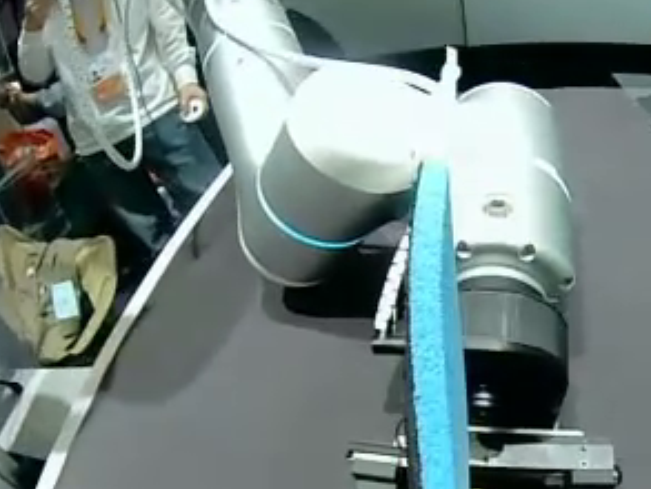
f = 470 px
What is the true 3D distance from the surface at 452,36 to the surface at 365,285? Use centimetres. ~220.4 centimetres
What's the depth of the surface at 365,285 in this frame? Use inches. ~16.3 inches
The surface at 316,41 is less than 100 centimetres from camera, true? no
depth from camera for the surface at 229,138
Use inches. ~15.8 inches
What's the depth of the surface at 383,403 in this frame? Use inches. ~12.1 inches
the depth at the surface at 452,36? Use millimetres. ~2225 millimetres
